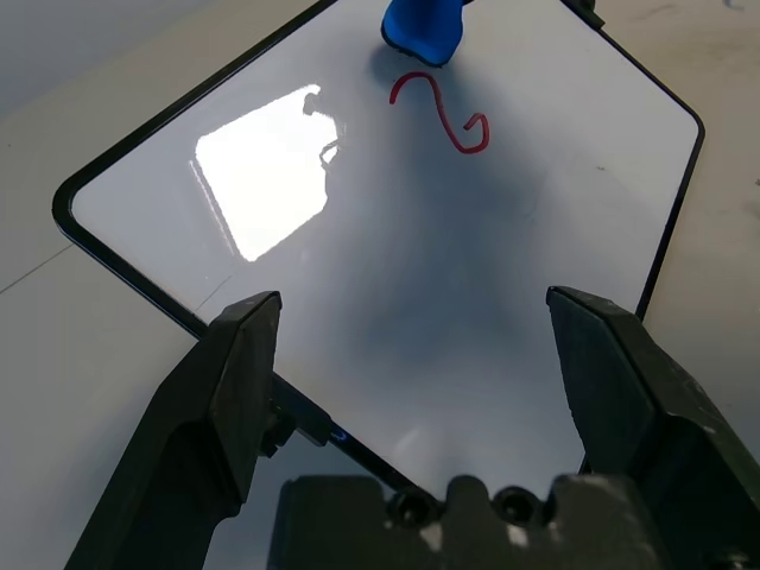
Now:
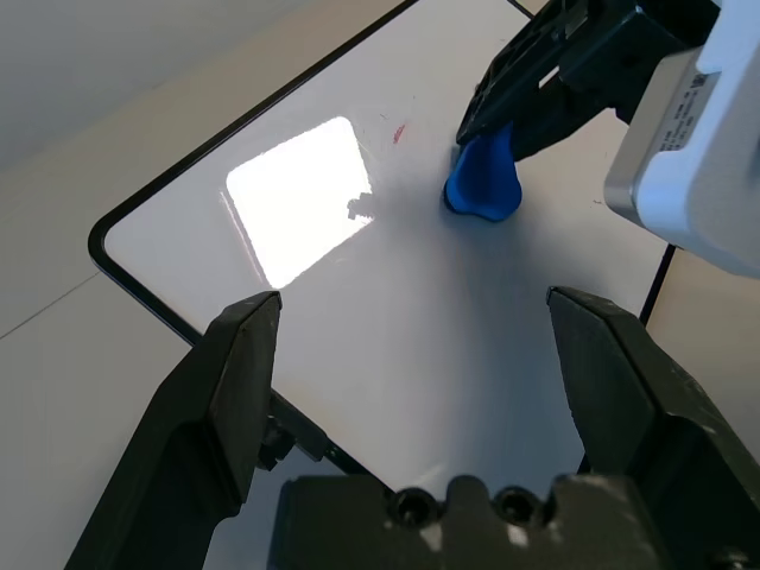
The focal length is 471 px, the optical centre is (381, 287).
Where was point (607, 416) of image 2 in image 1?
on the gripper
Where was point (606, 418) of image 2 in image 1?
on the gripper
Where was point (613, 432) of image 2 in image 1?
on the gripper
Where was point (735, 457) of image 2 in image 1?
on the gripper
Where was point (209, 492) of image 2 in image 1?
on the gripper
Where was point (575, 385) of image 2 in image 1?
on the gripper
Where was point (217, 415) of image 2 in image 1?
on the gripper
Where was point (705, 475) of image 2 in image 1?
on the gripper
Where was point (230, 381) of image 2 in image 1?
on the gripper
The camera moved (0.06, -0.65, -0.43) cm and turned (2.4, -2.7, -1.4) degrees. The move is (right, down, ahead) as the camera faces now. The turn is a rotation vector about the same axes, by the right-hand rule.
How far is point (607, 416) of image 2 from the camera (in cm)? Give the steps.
In image 1: it moves with the camera, so can't triangulate
Depth ~ 9.3 cm
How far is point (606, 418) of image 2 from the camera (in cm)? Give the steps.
In image 1: it moves with the camera, so can't triangulate
Depth ~ 9.4 cm
